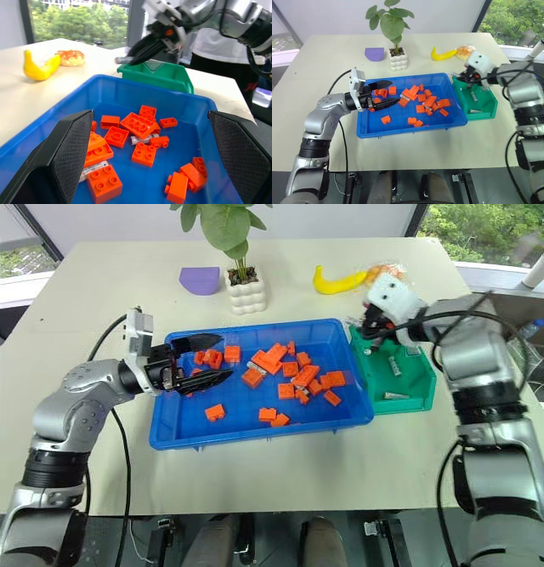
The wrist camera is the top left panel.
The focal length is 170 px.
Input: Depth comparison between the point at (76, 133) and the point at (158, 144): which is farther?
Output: The point at (158, 144), by depth.
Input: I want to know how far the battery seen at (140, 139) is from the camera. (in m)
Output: 0.255m, roughly.
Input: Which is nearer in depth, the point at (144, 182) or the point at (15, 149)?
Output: the point at (15, 149)
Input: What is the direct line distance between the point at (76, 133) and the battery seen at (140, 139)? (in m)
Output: Around 0.187m, point to point.
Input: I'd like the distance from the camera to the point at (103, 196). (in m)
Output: The camera is 0.179m from the point at (103, 196).
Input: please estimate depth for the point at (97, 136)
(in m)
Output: It's roughly 0.231m from the lens.
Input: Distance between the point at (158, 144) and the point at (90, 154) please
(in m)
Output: The distance is about 0.101m.
